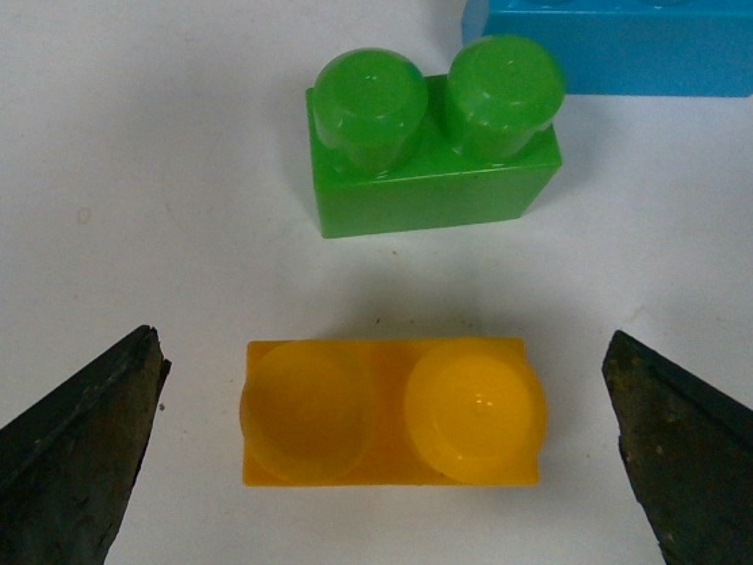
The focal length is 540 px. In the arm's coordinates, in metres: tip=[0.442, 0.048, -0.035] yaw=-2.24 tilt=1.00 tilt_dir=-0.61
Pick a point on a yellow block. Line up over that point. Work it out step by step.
Yellow block: at (388, 415)
Going straight down, the gripper lands at: (377, 367)
Gap right in the image ≈ 0.002 m
Gap up in the image ≈ -0.010 m
Image right, in the arm's axes = (cos(yaw), sin(yaw)) = (cos(-2.24), sin(-2.24)) = (-0.620, -0.784)
Image up, in the arm's axes = (-sin(yaw), cos(yaw)) = (0.784, -0.620)
Move = gap right * image right + gap up * image up = 0.002 * (-0.620, -0.784) + (-0.010) * (0.784, -0.620) = (-0.009, 0.005) m
Target = tip + move = (0.442, 0.048) + (-0.009, 0.005) = (0.433, 0.053) m
Distance to move = sqrt((-0.009)^2 + 0.005^2) = 0.010 m
Already lined up (within 0.02 m)? 0.010 < 0.02, so yes
